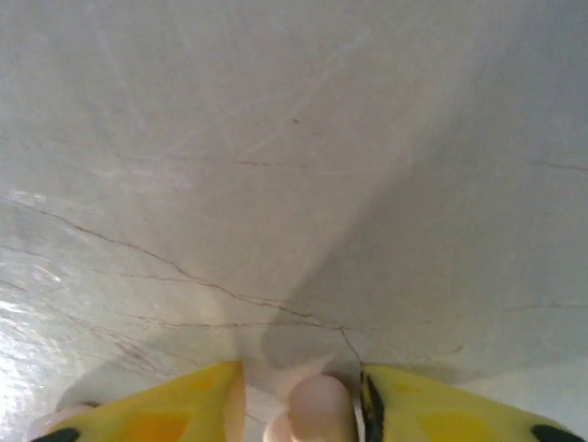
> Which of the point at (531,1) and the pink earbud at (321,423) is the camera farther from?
the pink earbud at (321,423)
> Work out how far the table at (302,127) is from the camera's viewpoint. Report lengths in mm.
65 millimeters
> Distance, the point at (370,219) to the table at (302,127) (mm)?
20 millimeters
